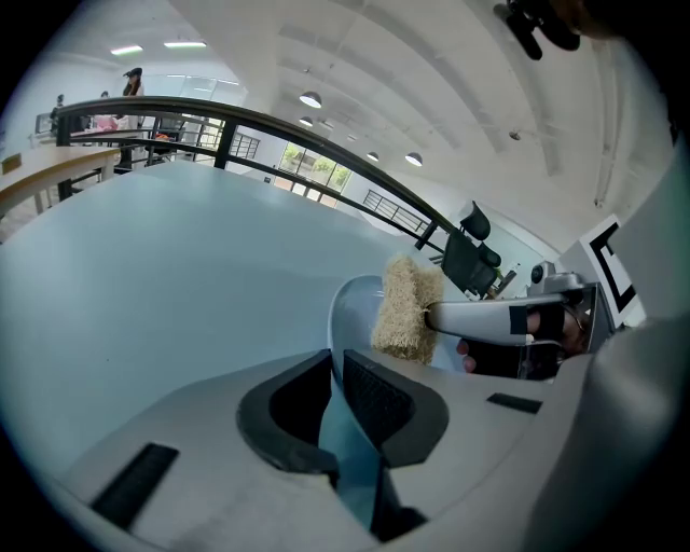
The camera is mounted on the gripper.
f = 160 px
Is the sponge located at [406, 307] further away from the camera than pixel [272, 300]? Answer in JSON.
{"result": false}
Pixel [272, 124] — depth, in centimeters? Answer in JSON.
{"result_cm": 54.0}
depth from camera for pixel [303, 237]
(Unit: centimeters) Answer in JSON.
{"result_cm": 31.0}
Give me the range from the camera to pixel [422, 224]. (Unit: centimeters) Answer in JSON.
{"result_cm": 483.0}
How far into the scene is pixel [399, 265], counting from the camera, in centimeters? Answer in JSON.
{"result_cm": 13.4}
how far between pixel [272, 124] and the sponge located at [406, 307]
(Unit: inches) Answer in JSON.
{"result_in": 34.4}
